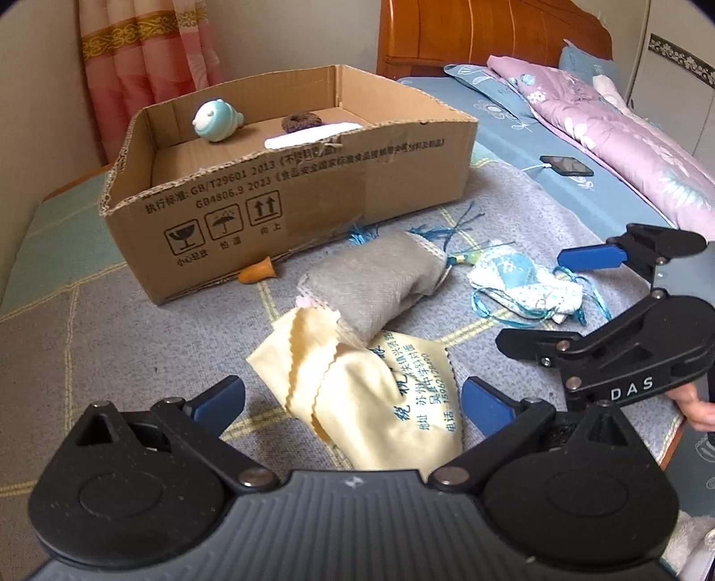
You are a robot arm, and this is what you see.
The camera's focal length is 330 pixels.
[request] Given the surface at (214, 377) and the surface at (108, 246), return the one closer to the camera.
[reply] surface at (214, 377)
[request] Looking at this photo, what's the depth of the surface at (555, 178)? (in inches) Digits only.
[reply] 22.7
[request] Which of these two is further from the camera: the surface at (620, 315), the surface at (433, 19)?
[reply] surface at (433, 19)
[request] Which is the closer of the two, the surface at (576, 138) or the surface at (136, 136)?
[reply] surface at (136, 136)
